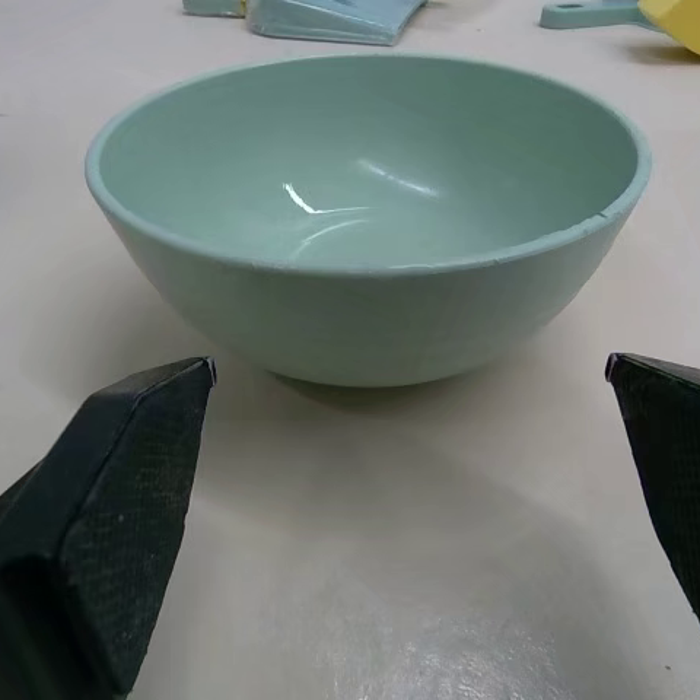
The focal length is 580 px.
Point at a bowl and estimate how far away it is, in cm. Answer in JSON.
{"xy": [363, 219], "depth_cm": 20.0}
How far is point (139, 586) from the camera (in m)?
0.069
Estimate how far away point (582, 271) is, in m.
0.111
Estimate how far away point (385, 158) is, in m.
0.210
